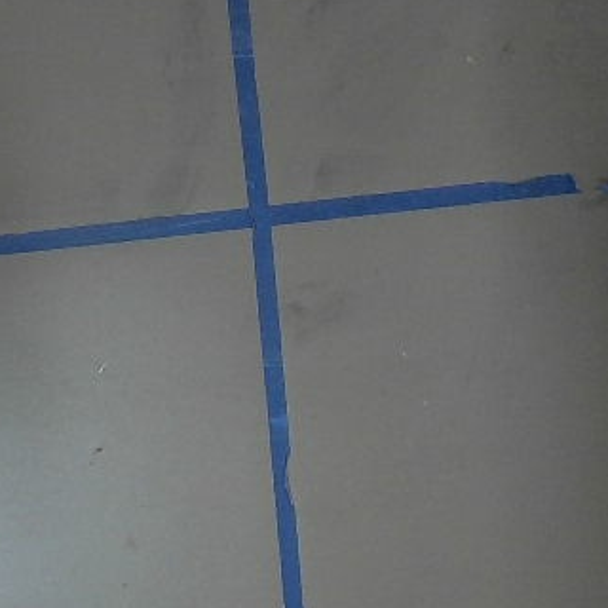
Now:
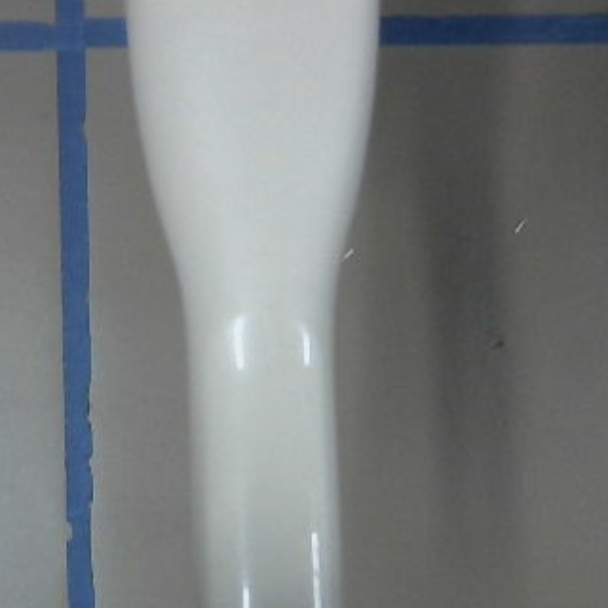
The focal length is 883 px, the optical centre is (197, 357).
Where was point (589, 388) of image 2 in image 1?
[169, 474]
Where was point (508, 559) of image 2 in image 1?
[129, 595]
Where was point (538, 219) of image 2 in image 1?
[115, 362]
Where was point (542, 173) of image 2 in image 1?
[113, 331]
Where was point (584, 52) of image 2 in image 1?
[129, 246]
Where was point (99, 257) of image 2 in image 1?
out of view
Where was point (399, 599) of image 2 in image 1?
out of view
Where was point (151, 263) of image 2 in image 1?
out of view
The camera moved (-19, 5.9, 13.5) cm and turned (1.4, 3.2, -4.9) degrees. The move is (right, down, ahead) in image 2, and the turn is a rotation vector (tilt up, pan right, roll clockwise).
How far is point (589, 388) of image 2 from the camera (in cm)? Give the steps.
In image 1: (169, 474)
Lens distortion: small
Corrected for the turn = (169, 474) rotated by (-1.4, -3.2, 4.9) degrees = (108, 492)
Disparity in x = 108 − 589 = -481 px
Pixels from centre = 108 − 197 = -89 px
Depth = (focal length × move right − pixels from centre × move ahead) / disparity = (883 × (-19) − (-89) × 13.5) / (-481) = (-16777 − (-1201.5)) / (-481) = -15575.5 / (-481) = 32.4 cm
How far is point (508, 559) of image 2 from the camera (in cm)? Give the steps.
In image 1: (129, 595)
Lens distortion: small
Corrected for the turn = (129, 595) rotated by (-1.4, -3.2, 4.9) degrees = (57, 611)
Disparity in x = 57 − 508 = -451 px
Pixels from centre = 57 − 197 = -140 px
Depth = (focal length × move right − pixels from centre × move ahead) / disparity = (883 × (-19) − (-140) × 13.5) / (-451) = (-16777 − (-1890)) / (-451) = -14887 / (-451) = 33.0 cm
